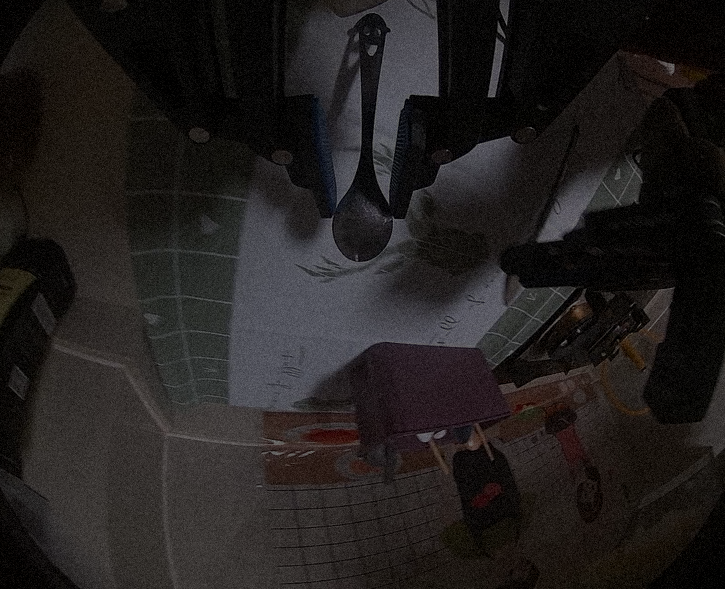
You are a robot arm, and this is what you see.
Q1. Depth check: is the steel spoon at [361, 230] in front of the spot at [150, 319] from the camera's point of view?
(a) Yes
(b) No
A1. a

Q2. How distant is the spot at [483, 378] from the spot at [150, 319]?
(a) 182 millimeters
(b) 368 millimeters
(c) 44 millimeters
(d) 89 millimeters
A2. b

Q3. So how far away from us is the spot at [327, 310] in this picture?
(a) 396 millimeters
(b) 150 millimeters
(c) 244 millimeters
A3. c

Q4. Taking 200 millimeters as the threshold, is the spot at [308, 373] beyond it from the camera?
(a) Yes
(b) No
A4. a

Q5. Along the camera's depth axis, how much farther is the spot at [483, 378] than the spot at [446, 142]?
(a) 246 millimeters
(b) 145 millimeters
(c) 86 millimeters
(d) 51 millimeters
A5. a

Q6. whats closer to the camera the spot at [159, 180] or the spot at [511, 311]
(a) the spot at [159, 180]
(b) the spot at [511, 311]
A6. a

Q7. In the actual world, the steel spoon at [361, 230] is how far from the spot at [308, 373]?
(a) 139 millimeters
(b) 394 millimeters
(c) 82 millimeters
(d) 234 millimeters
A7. d

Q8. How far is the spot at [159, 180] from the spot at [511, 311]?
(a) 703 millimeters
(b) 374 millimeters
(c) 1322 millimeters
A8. b

